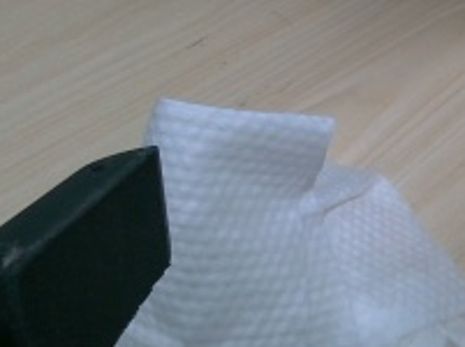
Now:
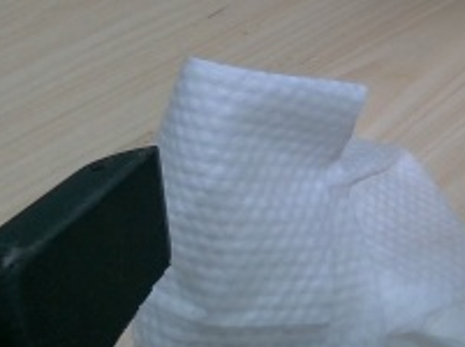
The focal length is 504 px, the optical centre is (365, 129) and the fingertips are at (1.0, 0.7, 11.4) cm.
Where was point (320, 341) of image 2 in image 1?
out of view
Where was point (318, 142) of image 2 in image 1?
[289, 173]
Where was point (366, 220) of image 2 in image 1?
[342, 246]
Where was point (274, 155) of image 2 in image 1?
[246, 188]
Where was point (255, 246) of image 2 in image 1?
[230, 277]
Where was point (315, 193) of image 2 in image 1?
[289, 222]
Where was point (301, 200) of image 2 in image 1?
[275, 230]
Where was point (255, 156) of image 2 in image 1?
[228, 190]
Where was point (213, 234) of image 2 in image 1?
[189, 268]
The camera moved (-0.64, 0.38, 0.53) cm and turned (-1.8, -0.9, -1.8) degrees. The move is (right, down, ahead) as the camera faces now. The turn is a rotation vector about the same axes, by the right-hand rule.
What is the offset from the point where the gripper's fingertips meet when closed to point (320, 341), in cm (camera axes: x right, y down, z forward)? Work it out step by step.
Match in image 1: out of view, so can't triangulate
Estimated depth ≈ 13.3 cm
Right of the camera = (x - centre x) × depth / focal length = (320 - 365) × 13.3 / 504 = -1.2 cm
Down from the camera = (y - centre y) × depth / focal length = (341 - 129) × 13.3 / 504 = 5.6 cm
Offset = (right, down, depth) - fingertips = (-1.2, 5.6, 13.3) - (1.0, 0.7, 11.4) = (-2.2, 4.9, 1.9) cm
Between the fingers? no
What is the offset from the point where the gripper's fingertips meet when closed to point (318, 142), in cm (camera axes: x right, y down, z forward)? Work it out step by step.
Match in image 1: (289, 173)
Lens distortion: small
With the camera's turn undone = (289, 173) rotated by (1.8, 0.9, 1.8) degrees = (296, 155)
Parallax in x = 296 - 318 = -22 px
Pixels from centre = 296 - 365 = -69 px
Depth = (focal length × move right - pixels from centre × move ahead) / parallax = (504 × (-0.64) - (-69) × 0.53) / (-22) = (-322.56 - (-36.57)) / (-22) = -285.99 / (-22) = 13.0 cm
Right of the camera = (x - centre x) × depth / focal length = (318 - 365) × 13.0 / 504 = -1.2 cm
Down from the camera = (y - centre y) × depth / focal length = (142 - 129) × 13.0 / 504 = 0.3 cm
Offset = (right, down, depth) - fingertips = (-1.2, 0.3, 13.0) - (1.0, 0.7, 11.4) = (-2.2, -0.4, 1.6) cm
Between the fingers? no
